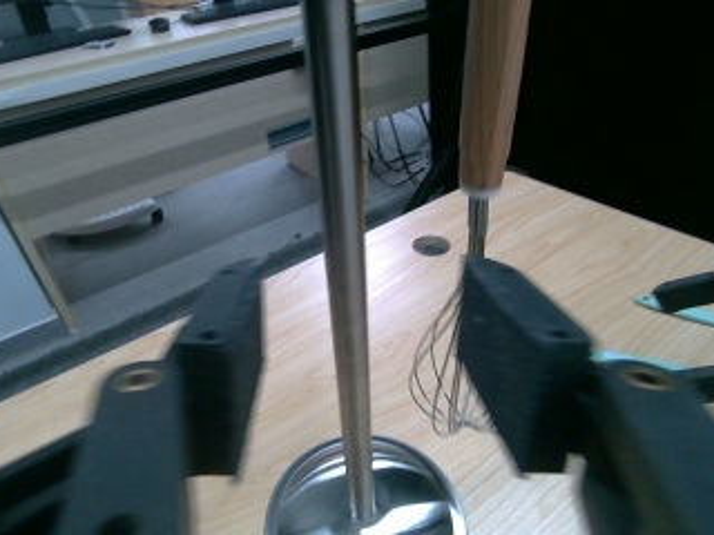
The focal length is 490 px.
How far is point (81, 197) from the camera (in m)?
1.365
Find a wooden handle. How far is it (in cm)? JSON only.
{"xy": [498, 27], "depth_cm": 14.6}
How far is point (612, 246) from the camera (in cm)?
60.3
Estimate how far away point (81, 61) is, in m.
1.206
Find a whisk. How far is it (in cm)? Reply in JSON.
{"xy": [438, 384], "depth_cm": 43.7}
